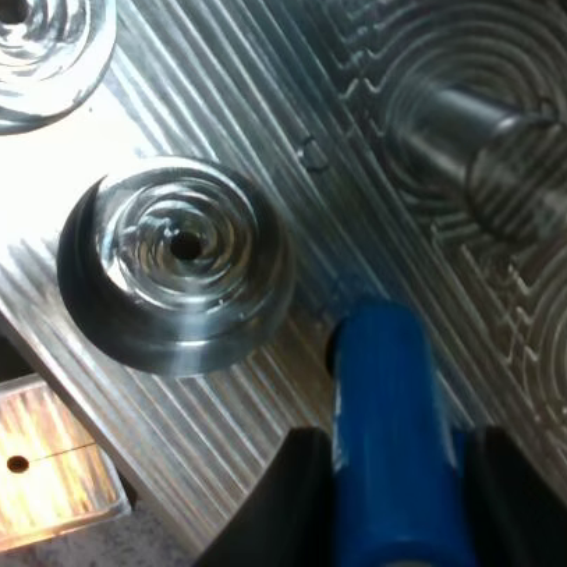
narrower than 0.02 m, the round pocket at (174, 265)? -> No
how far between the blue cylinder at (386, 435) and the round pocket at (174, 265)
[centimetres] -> About 6.5 cm
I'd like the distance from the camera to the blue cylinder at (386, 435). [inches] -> About 4.2 in
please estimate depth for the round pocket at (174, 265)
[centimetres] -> About 15.6 cm
